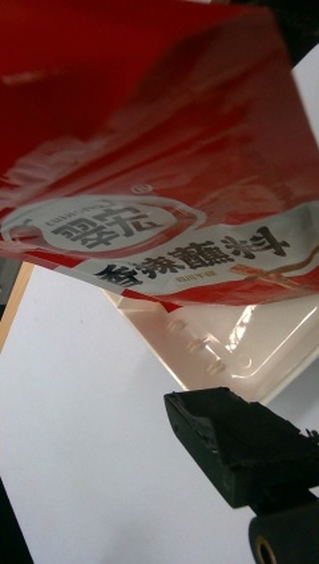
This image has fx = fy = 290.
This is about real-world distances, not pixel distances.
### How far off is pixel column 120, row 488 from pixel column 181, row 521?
79mm

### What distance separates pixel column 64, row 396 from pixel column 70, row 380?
26mm

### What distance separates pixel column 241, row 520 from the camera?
239mm

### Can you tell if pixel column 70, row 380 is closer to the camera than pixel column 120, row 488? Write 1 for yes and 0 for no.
0

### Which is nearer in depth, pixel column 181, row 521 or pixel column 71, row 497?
Pixel column 181, row 521

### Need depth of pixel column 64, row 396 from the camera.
379mm

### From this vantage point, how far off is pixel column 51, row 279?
397mm

